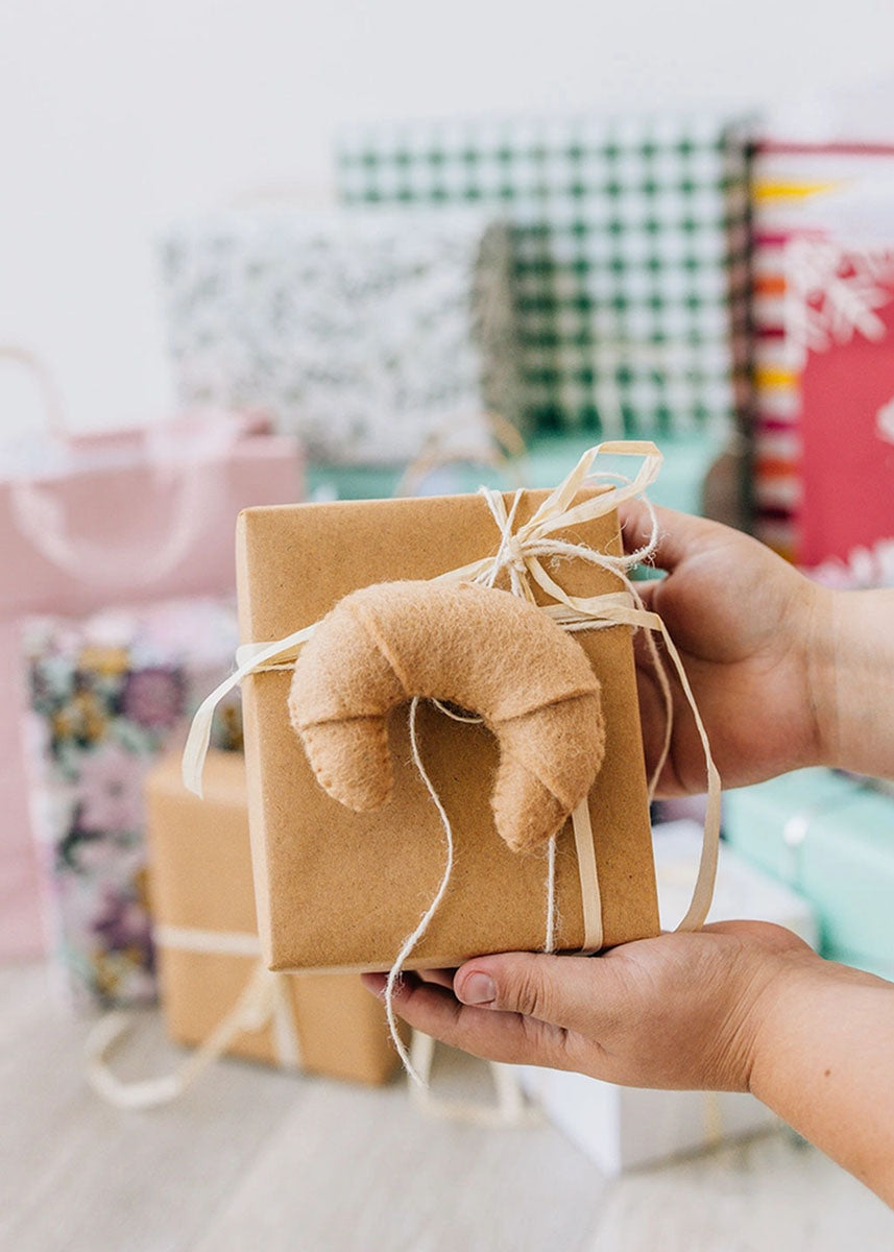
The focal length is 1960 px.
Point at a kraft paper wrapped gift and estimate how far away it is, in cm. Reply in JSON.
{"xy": [402, 841], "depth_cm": 75.0}
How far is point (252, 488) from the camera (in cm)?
124.6
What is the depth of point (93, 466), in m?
1.246
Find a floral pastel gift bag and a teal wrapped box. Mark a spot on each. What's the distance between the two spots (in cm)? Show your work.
Floral pastel gift bag: pixel (106, 768), depth ≈ 121.9 cm
Teal wrapped box: pixel (525, 472), depth ≈ 131.3 cm
Gap in the image plane ≈ 32.6 cm
Depth gap = 131.3 - 121.9 = 9.4 cm
Total distance = √(gap in the image plane² + depth gap²) = √(32.6² + 9.4²) = 33.9 cm
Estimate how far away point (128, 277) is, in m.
1.667
